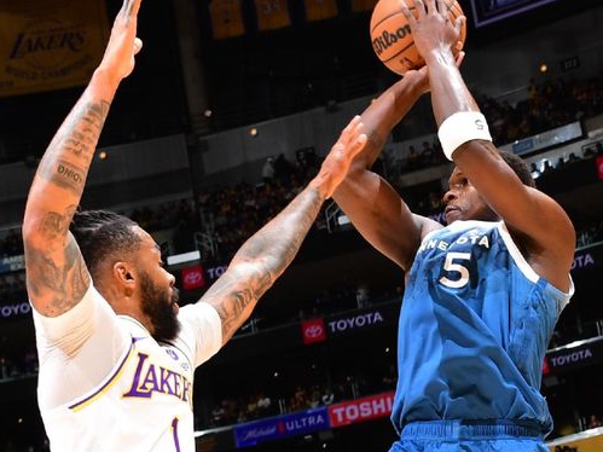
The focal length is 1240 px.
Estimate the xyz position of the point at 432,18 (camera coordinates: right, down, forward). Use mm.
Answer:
(521, -827, 4925)

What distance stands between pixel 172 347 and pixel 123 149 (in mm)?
35656

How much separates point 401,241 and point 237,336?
1126 inches

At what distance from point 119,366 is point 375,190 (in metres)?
1.64

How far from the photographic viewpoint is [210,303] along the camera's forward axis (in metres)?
4.74

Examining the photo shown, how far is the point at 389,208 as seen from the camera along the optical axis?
5.06 meters

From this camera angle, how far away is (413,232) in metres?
5.12

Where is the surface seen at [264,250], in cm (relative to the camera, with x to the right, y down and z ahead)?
(-15, 10, 503)

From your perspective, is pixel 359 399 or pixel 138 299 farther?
pixel 359 399

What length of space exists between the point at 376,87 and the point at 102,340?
35.8m

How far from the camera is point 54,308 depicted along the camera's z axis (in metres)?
3.61

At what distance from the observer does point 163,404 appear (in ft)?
13.0

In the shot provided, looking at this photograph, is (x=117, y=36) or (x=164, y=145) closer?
(x=117, y=36)

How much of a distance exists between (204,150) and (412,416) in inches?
1398

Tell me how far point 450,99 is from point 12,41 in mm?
34831

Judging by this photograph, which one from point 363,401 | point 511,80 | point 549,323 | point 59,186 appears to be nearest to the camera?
point 59,186

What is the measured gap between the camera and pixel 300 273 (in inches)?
1421

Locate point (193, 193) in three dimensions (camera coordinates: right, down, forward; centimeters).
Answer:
(-336, -100, 3897)

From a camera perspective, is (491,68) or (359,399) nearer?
(359,399)

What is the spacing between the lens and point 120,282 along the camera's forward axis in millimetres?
4089

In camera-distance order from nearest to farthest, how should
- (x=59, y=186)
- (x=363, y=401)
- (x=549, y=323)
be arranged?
(x=59, y=186), (x=549, y=323), (x=363, y=401)

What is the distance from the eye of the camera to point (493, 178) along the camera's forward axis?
4329 millimetres

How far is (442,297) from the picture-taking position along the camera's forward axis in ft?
14.9
